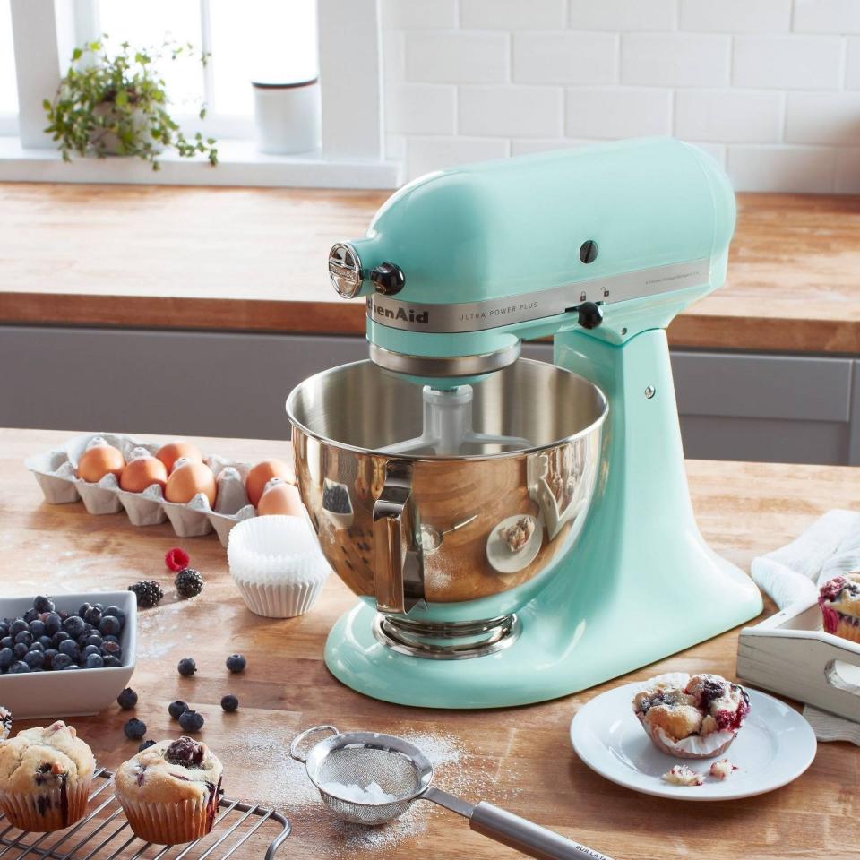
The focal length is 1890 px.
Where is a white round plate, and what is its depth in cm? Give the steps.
Position in the image: (646, 765)
Opposite edges: (571, 740), (814, 756)
Size in pixels = √((814 − 571)² + (756 − 740)²) = 244 px
Actual size ≈ 15.9 cm
Depth = focal length × actual size ÷ size in pixels = 1890 × 15.9 ÷ 244 = 123.2 cm
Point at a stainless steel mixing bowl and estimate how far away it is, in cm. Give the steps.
Position in the image: (451, 494)
Opposite edges: (300, 491), (596, 480)
Size in pixels = √((596 − 300)² + (491 − 480)²) = 296 px
Actual size ≈ 20.1 cm
Depth = focal length × actual size ÷ size in pixels = 1890 × 20.1 ÷ 296 = 128.3 cm
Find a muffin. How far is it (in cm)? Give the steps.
Position in the image: (692, 713)
Opposite edges: (633, 711), (745, 716)
Size in pixels = √((745 − 633)² + (716 − 711)²) = 112 px
Actual size ≈ 7.2 cm
Depth = focal length × actual size ÷ size in pixels = 1890 × 7.2 ÷ 112 = 121.5 cm
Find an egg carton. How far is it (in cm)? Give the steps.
Position in the image: (151, 497)
Opposite edges: (24, 463), (255, 511)
Size in pixels = √((255 − 24)² + (511 − 463)²) = 236 px
Actual size ≈ 19.5 cm
Depth = focal length × actual size ÷ size in pixels = 1890 × 19.5 ÷ 236 = 156.2 cm
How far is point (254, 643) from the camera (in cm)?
137.2
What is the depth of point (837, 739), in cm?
124.7
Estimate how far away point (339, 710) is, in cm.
128.7
